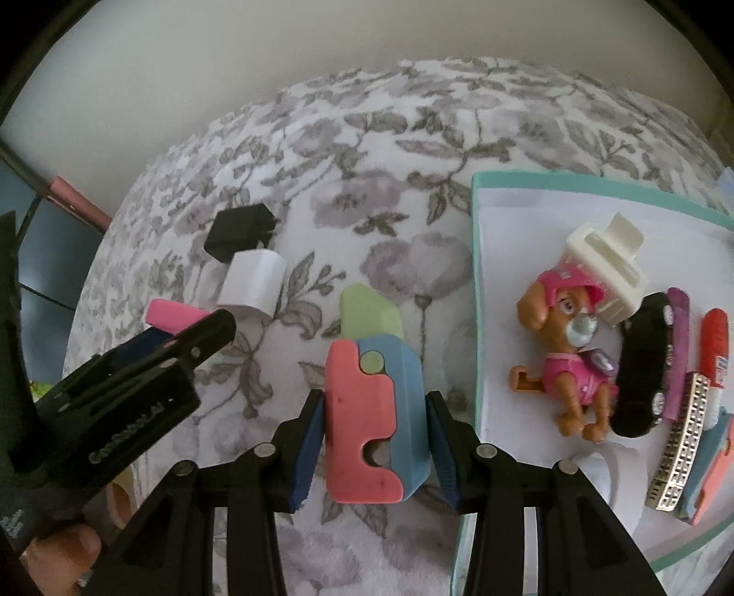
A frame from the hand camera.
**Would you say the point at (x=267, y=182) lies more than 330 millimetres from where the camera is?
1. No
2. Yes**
1

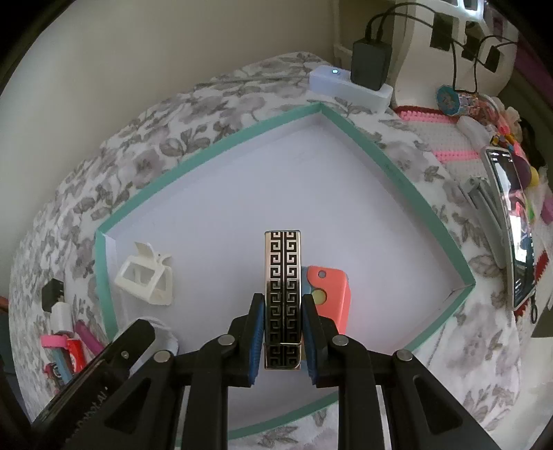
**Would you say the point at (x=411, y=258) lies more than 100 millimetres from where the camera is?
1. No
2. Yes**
2

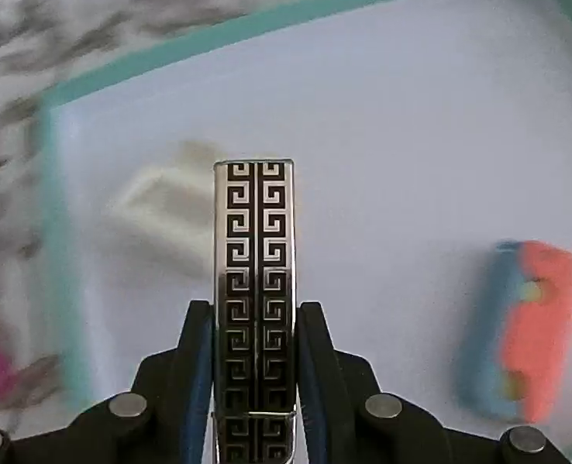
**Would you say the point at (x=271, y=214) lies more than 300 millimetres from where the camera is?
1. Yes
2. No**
2

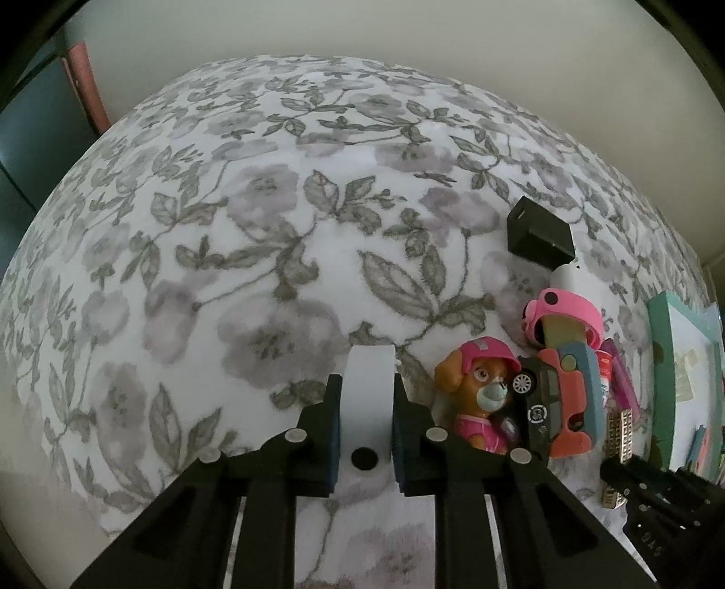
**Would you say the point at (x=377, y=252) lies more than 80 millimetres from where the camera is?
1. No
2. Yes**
2

